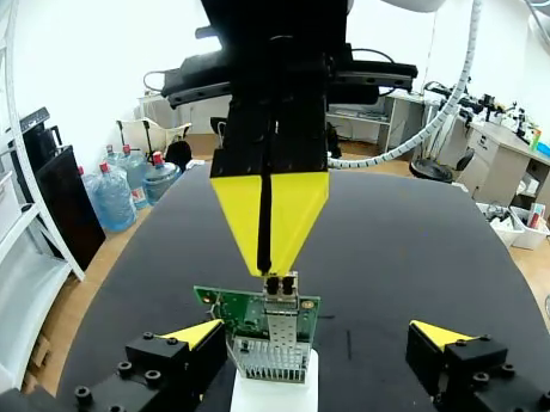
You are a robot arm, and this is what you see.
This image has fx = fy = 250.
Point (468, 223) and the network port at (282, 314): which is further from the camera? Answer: Point (468, 223).
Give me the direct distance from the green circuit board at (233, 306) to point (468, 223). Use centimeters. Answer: 48.1 cm.
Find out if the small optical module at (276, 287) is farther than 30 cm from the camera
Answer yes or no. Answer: No.
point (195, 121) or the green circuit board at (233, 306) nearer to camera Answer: The green circuit board at (233, 306).
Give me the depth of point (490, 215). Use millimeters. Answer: 1354 mm.
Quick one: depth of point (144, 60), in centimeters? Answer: 211.7 cm.
